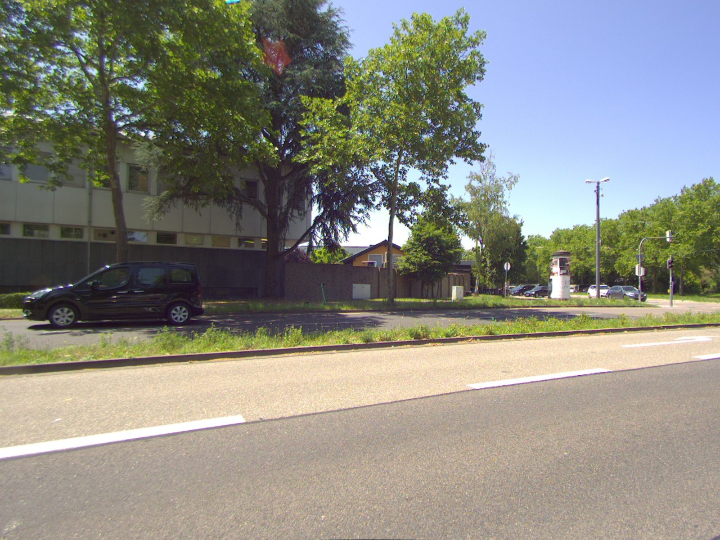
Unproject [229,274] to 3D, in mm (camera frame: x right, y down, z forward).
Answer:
(-7965, 284, 27365)

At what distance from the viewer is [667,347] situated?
9434 mm

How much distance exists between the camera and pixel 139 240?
25181 mm

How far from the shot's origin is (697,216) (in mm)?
61798

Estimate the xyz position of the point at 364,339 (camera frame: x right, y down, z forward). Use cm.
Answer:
(10, 140, 930)

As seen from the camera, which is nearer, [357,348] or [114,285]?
[357,348]

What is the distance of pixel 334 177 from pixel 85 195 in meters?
13.9

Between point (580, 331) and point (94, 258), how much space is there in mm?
23658

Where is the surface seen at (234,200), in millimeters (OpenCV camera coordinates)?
(-7552, -4011, 27005)

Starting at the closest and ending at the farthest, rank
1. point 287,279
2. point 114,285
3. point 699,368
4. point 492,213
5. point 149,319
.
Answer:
point 699,368
point 114,285
point 149,319
point 287,279
point 492,213

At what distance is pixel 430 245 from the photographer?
35050mm

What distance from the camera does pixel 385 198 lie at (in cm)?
2149

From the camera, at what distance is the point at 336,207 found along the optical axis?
811 inches

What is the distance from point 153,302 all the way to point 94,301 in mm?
1395

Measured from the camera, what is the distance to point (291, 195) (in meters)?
22.9

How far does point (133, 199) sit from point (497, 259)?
1349 inches

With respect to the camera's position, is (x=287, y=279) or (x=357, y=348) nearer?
(x=357, y=348)

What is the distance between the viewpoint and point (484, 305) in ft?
70.5

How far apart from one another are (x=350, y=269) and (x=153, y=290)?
68.0ft

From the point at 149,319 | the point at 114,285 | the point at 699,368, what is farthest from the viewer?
the point at 149,319

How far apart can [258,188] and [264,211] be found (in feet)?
9.82

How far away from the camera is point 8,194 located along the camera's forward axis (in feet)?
72.4

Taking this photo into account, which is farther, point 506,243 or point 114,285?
point 506,243
